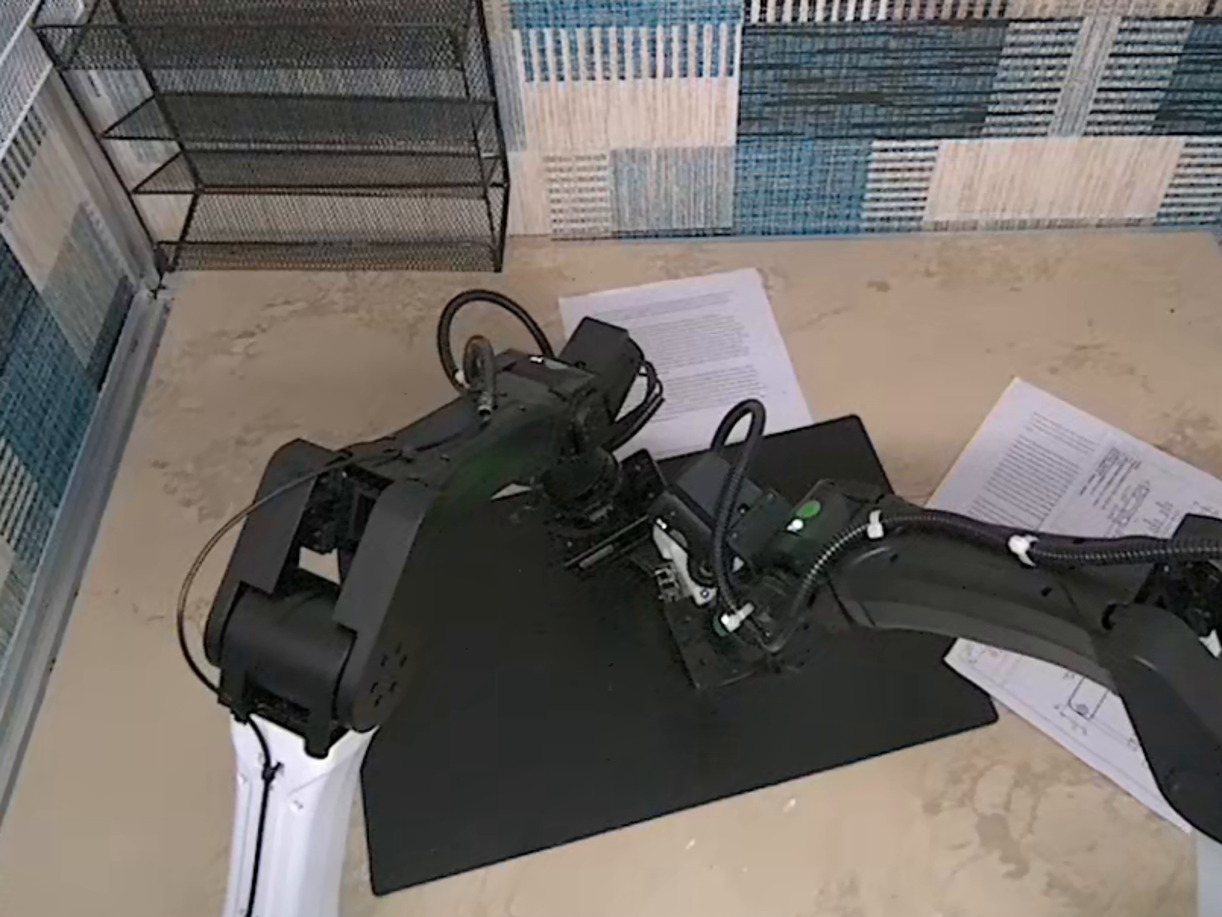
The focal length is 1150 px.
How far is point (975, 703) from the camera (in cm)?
91.1
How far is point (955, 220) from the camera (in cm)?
126.8
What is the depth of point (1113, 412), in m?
1.096
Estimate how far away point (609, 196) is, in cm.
123.7
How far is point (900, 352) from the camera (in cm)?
114.5
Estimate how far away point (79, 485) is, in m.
1.110
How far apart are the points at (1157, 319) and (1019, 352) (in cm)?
15.1
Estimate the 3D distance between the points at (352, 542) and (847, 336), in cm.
65.9
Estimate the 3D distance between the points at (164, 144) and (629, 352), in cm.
57.9
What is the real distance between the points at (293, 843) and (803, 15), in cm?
80.6
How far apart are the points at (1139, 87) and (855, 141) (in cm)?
28.0
